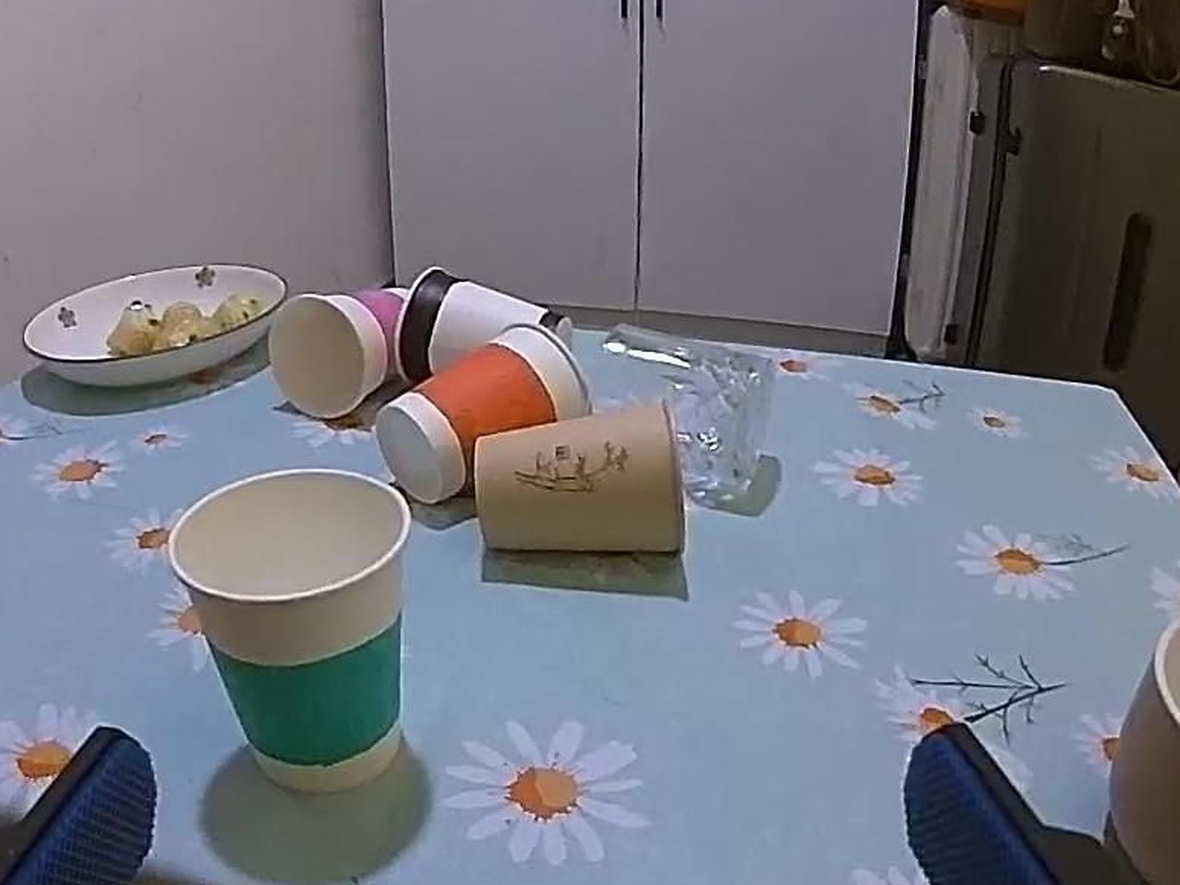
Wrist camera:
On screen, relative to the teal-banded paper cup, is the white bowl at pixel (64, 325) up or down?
up
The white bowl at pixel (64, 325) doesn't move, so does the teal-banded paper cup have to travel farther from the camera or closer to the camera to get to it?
farther
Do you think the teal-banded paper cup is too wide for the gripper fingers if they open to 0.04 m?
yes
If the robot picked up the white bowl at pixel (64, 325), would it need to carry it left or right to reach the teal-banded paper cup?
right
